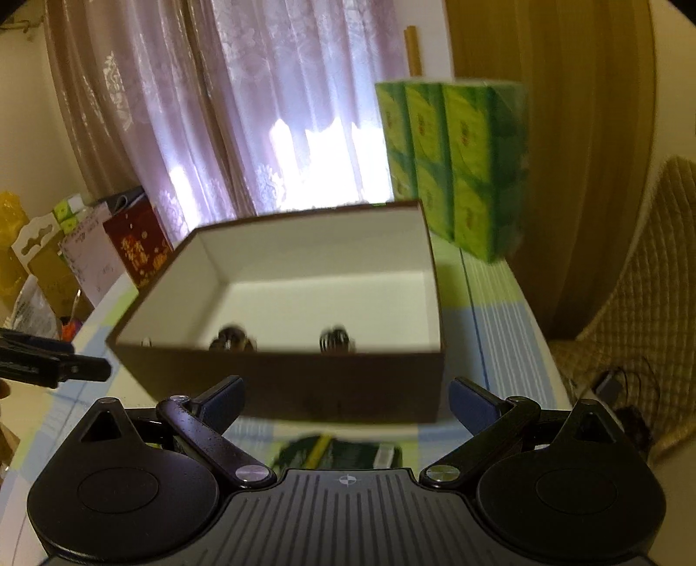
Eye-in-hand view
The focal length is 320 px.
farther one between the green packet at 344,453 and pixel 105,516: green packet at 344,453
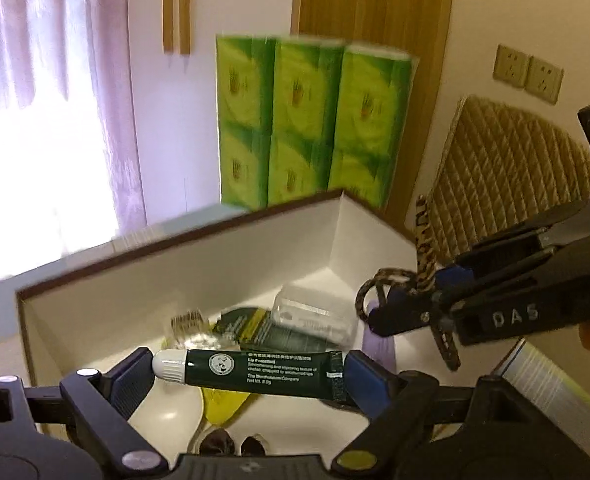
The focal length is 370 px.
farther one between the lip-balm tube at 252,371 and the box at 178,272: box
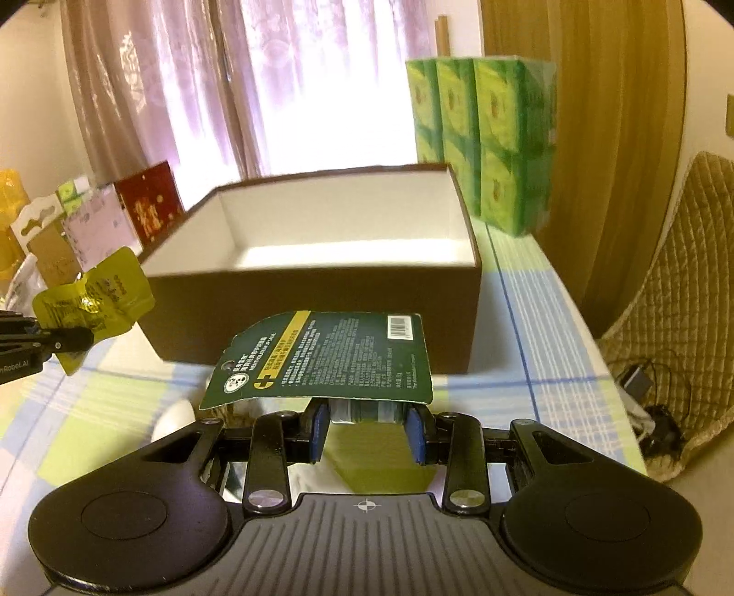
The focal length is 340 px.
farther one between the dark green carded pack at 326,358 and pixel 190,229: pixel 190,229
